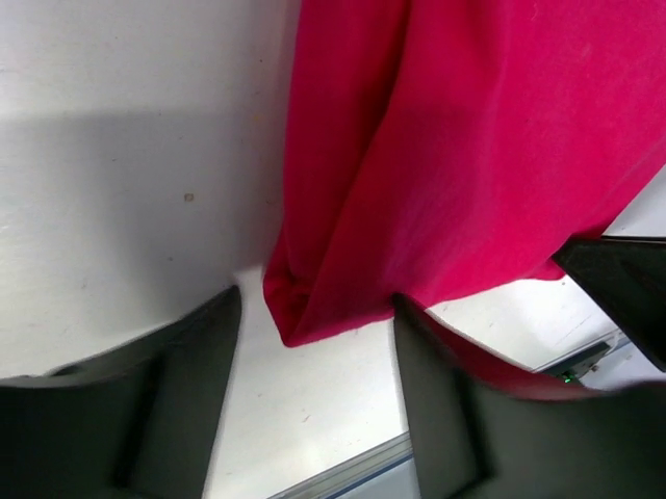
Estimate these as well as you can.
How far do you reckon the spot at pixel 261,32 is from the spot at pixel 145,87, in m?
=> 0.030 m
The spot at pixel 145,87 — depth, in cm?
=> 9.2 cm
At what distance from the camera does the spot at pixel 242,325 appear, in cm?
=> 16.3 cm
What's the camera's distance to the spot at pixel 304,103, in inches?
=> 4.0 in
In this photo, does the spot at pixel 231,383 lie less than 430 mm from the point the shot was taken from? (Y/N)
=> Y
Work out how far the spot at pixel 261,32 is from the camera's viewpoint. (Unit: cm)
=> 9.6 cm
